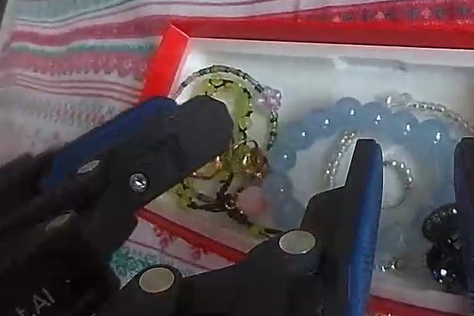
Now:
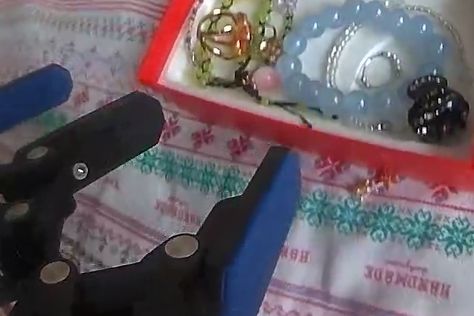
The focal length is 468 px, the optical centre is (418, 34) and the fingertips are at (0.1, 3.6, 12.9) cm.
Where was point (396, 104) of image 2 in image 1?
[410, 243]
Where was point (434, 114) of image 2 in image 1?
[456, 259]
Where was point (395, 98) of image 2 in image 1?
[409, 236]
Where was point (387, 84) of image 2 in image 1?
[397, 206]
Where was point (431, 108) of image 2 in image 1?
[453, 253]
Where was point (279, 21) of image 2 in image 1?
[262, 126]
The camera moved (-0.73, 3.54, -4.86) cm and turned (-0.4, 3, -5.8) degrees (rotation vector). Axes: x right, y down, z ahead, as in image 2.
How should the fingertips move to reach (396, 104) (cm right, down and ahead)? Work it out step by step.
Match in image 1: (410, 243)
Lens distortion: too large to triangulate
Depth ≈ 18.6 cm
Right of the camera = (x - centre x) × depth / focal length = (396 - 418) × 18.6 / 468 = -0.9 cm
Down from the camera = (y - centre y) × depth / focal length = (104 - 34) × 18.6 / 468 = 2.8 cm
Offset = (right, down, depth) - fingertips = (-0.9, 2.8, 18.6) - (0.1, 3.6, 12.9) = (-1.0, -0.8, 5.7) cm
Between the fingers? no
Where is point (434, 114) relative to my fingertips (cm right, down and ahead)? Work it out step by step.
Match in image 1: (456, 259)
Lens distortion: too large to triangulate
Depth ≈ 17.3 cm
Right of the camera = (x - centre x) × depth / focal length = (434 - 418) × 17.3 / 468 = 0.6 cm
Down from the camera = (y - centre y) × depth / focal length = (114 - 34) × 17.3 / 468 = 3.0 cm
Offset = (right, down, depth) - fingertips = (0.6, 3.0, 17.3) - (0.1, 3.6, 12.9) = (0.5, -0.6, 4.4) cm
Between the fingers? no
